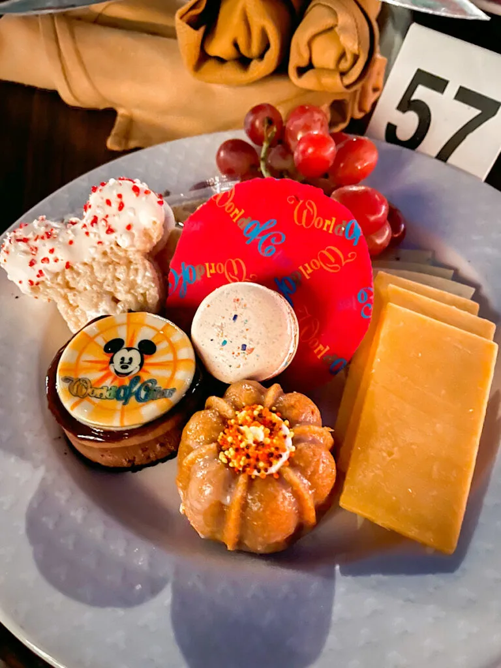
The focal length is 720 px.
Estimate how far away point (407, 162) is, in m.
0.30
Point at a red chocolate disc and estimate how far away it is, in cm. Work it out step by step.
Position in the image: (281, 262)
Opposite edges: (195, 212), (369, 318)
Size in the image = √((369 - 195)² + (318 - 212)²) = 204 px
True size ≈ 7.3 cm
Distance = focal length × true size / size in the image = 720 × 7.3 / 204 = 25.8 cm
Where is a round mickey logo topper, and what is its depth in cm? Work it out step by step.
Position in the image: (124, 370)
Opposite edges: (57, 393), (191, 346)
Size in the image = √((191 - 57)² + (393 - 346)²) = 142 px
True size ≈ 4.8 cm
Distance = focal length × true size / size in the image = 720 × 4.8 / 142 = 24.3 cm
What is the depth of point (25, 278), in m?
0.26
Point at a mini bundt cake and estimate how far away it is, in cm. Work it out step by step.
Position in the image: (255, 467)
Opposite edges: (233, 548), (276, 385)
Size in the image = √((276 - 233)² + (548 - 385)²) = 169 px
True size ≈ 5.3 cm
Distance = focal length × true size / size in the image = 720 × 5.3 / 169 = 22.6 cm
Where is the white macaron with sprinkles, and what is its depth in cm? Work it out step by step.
Position in the image: (244, 332)
Opposite edges: (192, 327), (298, 338)
Size in the image = √((298 - 192)² + (338 - 327)²) = 107 px
True size ≈ 3.6 cm
Distance = focal length × true size / size in the image = 720 × 3.6 / 107 = 24.2 cm
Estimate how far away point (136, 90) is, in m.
0.33
